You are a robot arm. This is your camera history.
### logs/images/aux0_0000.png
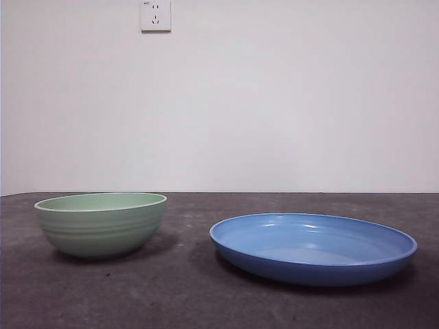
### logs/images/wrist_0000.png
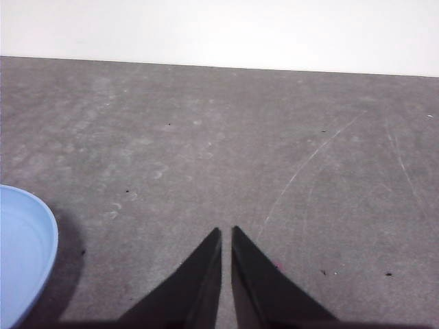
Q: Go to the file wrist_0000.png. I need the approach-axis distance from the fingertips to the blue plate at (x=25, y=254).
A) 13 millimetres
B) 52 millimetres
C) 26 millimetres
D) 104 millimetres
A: D
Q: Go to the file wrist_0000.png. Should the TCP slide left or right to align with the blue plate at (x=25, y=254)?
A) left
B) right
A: A
